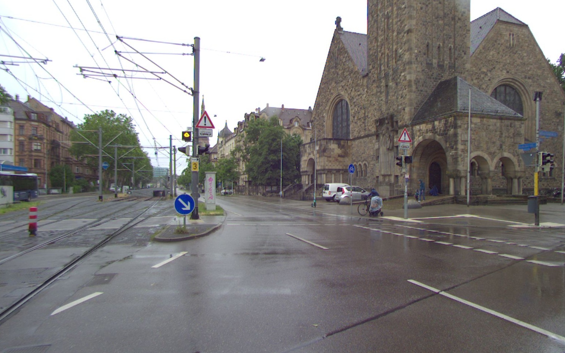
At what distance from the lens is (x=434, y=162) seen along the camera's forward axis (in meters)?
34.2

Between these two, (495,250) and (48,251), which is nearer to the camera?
(48,251)

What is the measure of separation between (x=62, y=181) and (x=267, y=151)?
173 ft

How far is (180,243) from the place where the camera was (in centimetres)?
974

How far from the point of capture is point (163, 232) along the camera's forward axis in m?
10.4

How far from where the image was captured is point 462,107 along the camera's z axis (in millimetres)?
27493

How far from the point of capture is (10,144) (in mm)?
75646

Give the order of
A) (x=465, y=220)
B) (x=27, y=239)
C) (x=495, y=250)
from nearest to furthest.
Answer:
(x=495, y=250)
(x=27, y=239)
(x=465, y=220)

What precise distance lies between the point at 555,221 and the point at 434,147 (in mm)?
16454

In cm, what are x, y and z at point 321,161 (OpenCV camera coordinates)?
(452, -162, 4116)

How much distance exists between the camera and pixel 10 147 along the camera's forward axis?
2979 inches

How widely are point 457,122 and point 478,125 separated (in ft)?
6.43

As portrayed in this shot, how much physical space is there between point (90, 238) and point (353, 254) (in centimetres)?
1526

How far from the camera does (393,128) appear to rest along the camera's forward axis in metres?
34.3

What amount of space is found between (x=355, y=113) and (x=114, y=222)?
105 ft

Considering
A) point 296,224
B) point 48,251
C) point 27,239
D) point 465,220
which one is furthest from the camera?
point 465,220

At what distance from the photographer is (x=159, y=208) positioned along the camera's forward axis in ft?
32.8

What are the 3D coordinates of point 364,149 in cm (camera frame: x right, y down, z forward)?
(899, -287, 3940)

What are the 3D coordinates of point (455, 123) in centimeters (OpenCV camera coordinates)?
(1315, -384, 2733)

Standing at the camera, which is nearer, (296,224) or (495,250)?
(495,250)

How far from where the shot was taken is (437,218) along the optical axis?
59.0ft

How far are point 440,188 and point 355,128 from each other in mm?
11601

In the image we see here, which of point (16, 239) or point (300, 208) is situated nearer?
point (16, 239)
